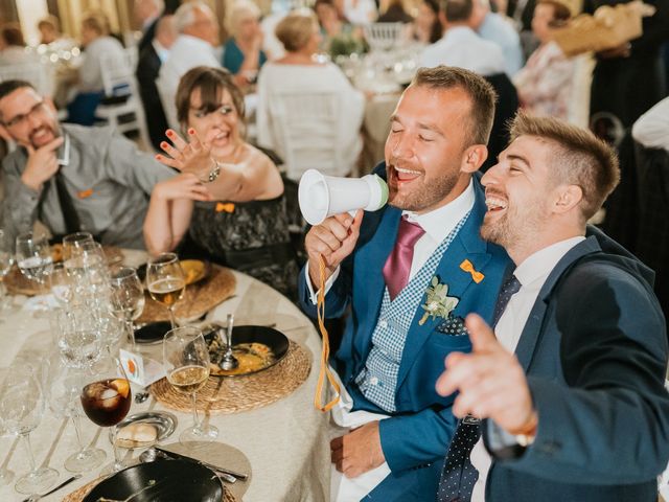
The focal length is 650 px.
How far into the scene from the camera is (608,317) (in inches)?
42.9

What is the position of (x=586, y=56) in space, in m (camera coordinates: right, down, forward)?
(1.85, -1.42, 4.73)

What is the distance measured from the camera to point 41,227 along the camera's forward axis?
4.73 metres

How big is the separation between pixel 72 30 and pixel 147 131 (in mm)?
5685

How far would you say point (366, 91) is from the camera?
5344mm

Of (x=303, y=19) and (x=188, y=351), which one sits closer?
(x=188, y=351)

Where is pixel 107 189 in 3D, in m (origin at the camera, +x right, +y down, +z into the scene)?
(-1.00, -0.27, 2.85)

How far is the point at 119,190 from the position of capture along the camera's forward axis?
2.88 metres

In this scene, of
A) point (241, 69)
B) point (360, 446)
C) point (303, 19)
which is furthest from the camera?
point (241, 69)

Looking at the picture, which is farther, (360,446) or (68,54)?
(68,54)

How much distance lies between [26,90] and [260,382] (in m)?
1.92

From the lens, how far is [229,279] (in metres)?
2.14

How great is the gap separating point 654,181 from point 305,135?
245 cm

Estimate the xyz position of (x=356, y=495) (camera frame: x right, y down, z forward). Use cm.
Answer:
(6, 63, 167)

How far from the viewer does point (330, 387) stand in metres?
1.64

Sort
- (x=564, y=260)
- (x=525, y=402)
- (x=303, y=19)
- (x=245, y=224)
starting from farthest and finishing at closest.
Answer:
1. (x=303, y=19)
2. (x=245, y=224)
3. (x=564, y=260)
4. (x=525, y=402)

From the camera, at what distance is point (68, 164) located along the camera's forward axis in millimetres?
2775

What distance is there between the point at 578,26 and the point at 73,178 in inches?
130

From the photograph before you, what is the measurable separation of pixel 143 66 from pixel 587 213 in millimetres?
5308

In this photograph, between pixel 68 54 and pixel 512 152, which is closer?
pixel 512 152

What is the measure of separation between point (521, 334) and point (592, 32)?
3475 millimetres

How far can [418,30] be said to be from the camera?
710cm

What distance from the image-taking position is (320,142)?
15.6 feet
